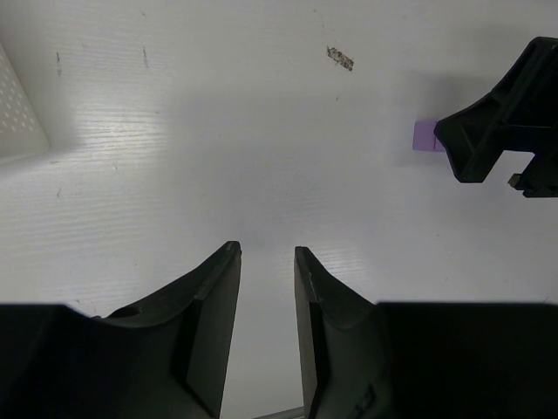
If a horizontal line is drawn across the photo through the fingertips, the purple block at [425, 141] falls above it.
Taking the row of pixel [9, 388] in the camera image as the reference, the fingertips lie above it.
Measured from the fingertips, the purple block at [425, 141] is 27 cm away.
